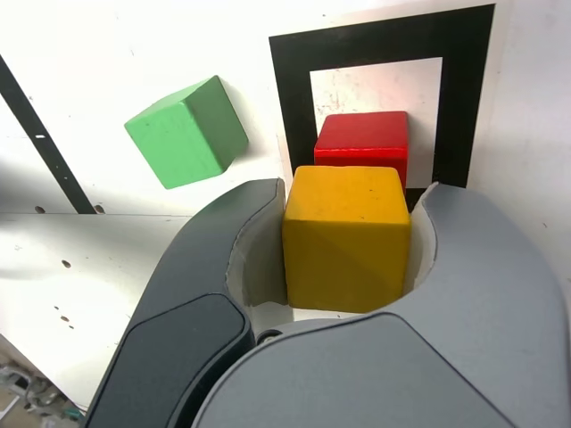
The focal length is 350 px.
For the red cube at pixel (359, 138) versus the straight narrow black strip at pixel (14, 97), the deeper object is the straight narrow black strip.
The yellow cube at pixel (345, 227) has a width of 0.038m.
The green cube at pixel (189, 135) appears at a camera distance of 0.167m.
